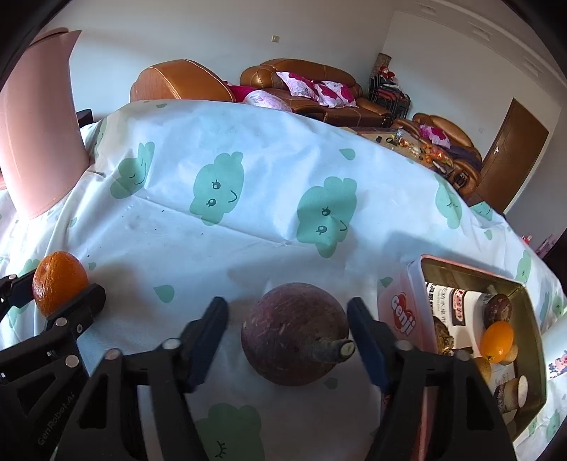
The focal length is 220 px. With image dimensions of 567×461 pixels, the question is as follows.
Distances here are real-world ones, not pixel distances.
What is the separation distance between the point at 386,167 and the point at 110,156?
28.5cm

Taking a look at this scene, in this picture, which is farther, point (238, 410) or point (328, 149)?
point (328, 149)

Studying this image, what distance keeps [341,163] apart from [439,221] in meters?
0.103

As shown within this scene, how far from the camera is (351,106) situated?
2347mm

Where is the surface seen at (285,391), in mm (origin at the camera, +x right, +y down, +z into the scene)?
(0, 78, 97)

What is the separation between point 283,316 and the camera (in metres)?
0.083

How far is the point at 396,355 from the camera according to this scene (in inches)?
2.56

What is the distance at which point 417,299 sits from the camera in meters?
0.101

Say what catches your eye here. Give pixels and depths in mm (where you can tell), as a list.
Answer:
- gold tin box (532, 355)
- dark purple round fruit (296, 342): 77 mm

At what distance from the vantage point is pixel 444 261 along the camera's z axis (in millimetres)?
118

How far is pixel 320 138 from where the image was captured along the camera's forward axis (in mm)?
163

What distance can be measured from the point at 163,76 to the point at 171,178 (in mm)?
1043

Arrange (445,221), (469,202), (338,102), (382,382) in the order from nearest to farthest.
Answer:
1. (382,382)
2. (445,221)
3. (338,102)
4. (469,202)

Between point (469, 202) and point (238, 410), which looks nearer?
point (238, 410)

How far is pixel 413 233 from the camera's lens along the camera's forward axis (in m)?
0.161

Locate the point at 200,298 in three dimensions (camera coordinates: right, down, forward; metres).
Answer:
(-0.050, 0.031, 0.117)

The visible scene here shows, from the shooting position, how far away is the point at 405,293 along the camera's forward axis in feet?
0.375

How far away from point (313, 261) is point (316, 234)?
0.071 ft
